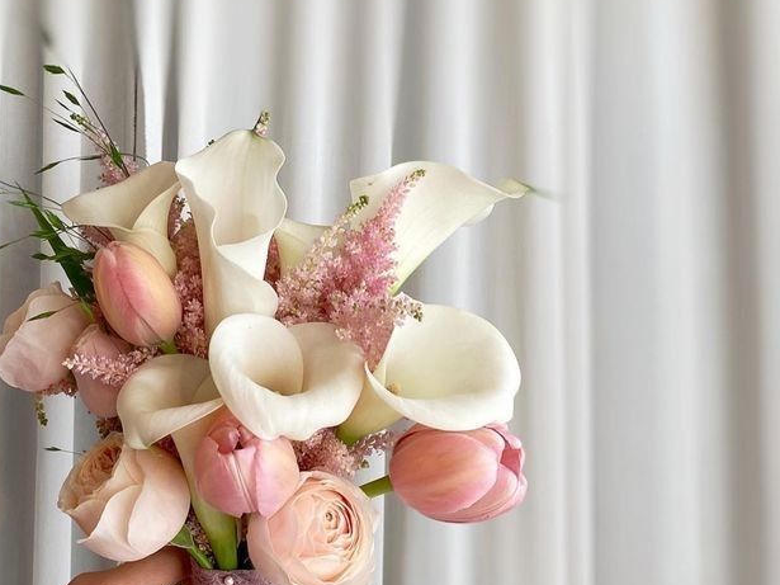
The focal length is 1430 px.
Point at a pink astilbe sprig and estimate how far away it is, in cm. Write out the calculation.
Pixel: (351, 277)
Edges: (331, 322), (415, 170)
Size in pixels = sqrt((415 - 331)**2 + (322 - 170)**2) = 174 px
True size ~ 6.1 cm
Depth = focal length * true size / size in pixels = 1430 * 6.1 / 174 = 50.1 cm
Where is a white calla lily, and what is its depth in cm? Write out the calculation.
Pixel: (235, 218)
Edges: (232, 312), (235, 130)
Size in pixels = sqrt((235 - 232)**2 + (312 - 130)**2) = 182 px
True size ~ 6.5 cm
Depth = focal length * true size / size in pixels = 1430 * 6.5 / 182 = 51.1 cm
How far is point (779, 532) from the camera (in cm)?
60.5
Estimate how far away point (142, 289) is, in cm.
49.6
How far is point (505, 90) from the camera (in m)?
0.642
